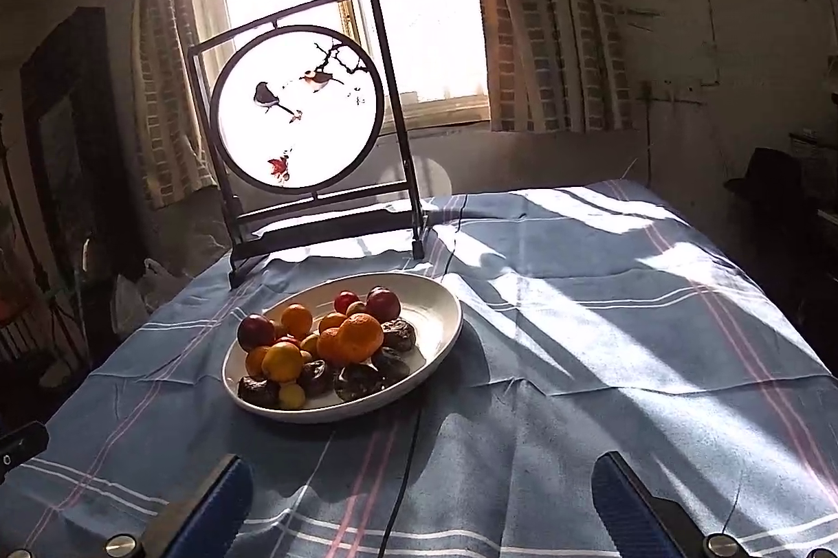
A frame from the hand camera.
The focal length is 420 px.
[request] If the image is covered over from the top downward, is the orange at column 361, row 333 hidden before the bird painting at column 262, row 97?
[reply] no
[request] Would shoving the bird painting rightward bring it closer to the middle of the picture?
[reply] yes
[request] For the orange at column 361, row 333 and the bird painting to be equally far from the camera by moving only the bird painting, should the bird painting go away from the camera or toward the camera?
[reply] toward the camera
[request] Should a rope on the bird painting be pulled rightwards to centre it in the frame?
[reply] yes
